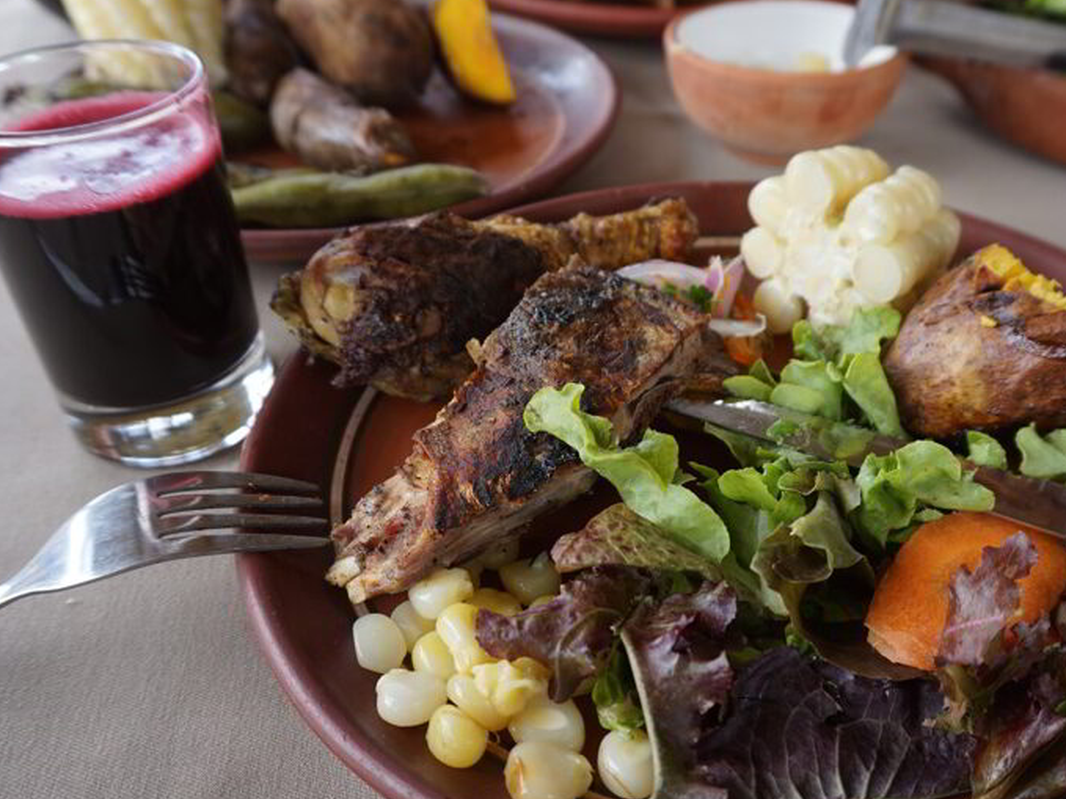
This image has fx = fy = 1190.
1. The small clay bowl at (x=771, y=80) and point (x=192, y=171): which is further from the camera? Tell me briefly.
That would be the small clay bowl at (x=771, y=80).
2. The roasted potato wedge at (x=1011, y=358) and point (x=638, y=229): which is further from the camera? Tell me briefly.
That would be point (x=638, y=229).
3. Point (x=821, y=693) and point (x=580, y=310): which is further from the camera? Tell me briefly.
That would be point (x=580, y=310).
4. What depth does the camera see the glass of purple drink at (x=113, y=239) at? A rough figure will do. Tell me briefly.
29 cm, roughly.
